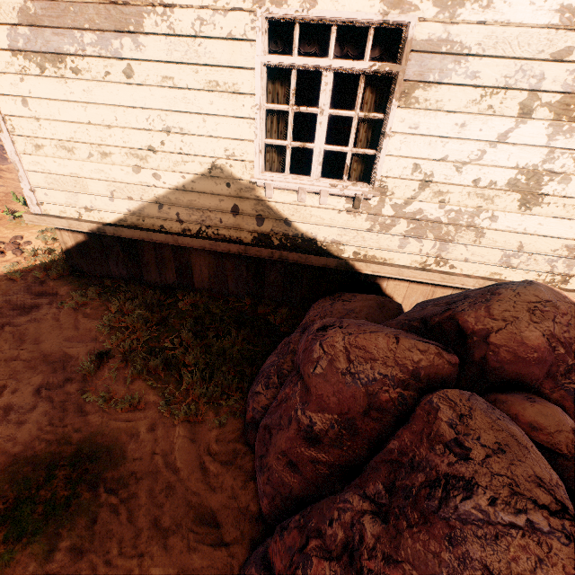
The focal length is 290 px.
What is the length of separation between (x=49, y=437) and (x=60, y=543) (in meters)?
0.93

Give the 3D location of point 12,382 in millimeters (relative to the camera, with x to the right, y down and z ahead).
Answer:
(-2881, 992, 3008)

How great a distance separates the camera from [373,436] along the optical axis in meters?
1.64

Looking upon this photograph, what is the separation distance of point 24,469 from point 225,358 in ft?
6.28

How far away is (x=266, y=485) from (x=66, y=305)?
3.80 meters

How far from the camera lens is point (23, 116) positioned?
3488 mm

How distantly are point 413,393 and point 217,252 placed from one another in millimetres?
3269

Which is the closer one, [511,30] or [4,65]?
[511,30]

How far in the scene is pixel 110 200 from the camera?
3908 millimetres

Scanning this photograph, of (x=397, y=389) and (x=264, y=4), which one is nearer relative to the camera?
(x=397, y=389)

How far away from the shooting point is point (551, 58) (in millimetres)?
2445

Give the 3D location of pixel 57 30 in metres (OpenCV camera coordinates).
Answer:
(-2.39, -2.66, 2.98)

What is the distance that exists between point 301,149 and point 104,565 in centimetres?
1143

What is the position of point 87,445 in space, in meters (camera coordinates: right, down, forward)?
(-1.78, 1.40, 2.55)

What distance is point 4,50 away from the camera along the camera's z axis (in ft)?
10.4

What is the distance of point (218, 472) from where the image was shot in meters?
2.45

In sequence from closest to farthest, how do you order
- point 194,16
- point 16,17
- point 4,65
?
point 194,16
point 16,17
point 4,65

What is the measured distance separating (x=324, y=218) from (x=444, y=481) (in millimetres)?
2871

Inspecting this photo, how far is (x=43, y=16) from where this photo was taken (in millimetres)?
2920

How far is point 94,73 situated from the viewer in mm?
3111

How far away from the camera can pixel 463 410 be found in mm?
1335

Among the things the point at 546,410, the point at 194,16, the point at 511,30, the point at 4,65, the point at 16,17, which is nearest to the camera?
the point at 546,410

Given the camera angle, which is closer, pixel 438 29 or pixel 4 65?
pixel 438 29
